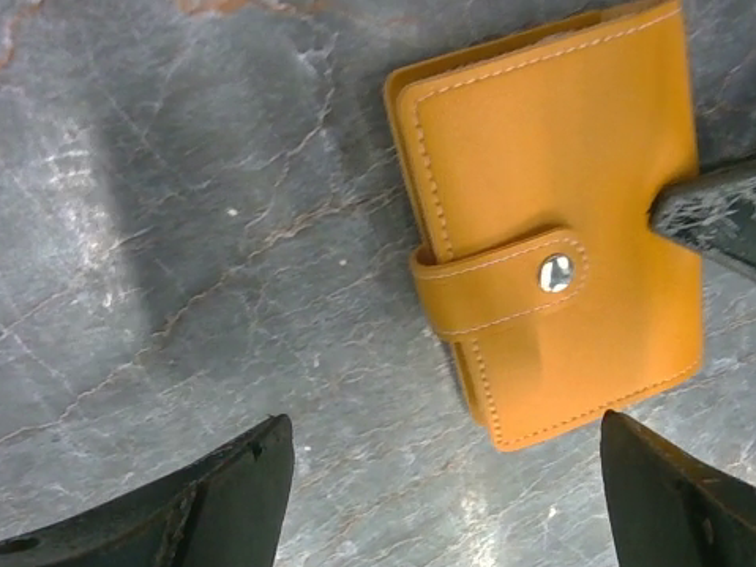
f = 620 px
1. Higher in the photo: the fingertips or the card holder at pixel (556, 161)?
the card holder at pixel (556, 161)
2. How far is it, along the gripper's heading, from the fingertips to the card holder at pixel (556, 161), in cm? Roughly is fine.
5cm
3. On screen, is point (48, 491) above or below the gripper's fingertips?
below
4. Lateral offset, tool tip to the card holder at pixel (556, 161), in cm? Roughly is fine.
3cm right
